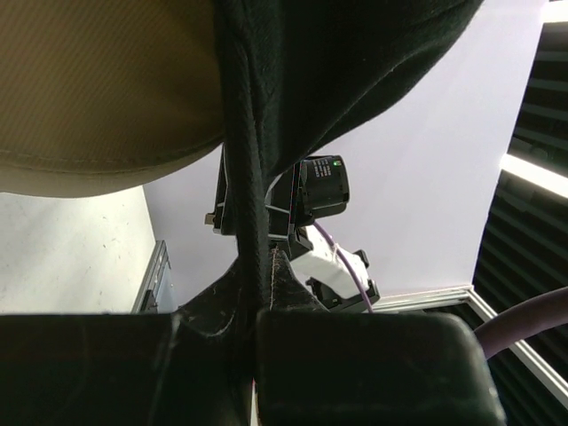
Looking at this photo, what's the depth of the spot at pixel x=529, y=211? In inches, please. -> ~97.2 in.
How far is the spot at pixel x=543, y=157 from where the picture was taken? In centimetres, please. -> ~224.7 cm.
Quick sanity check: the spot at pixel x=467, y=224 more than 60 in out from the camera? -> No.
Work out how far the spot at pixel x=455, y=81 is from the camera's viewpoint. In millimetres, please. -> ~825 mm.
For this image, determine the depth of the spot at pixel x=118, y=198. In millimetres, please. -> ~624 mm.
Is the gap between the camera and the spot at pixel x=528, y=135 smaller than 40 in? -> No.
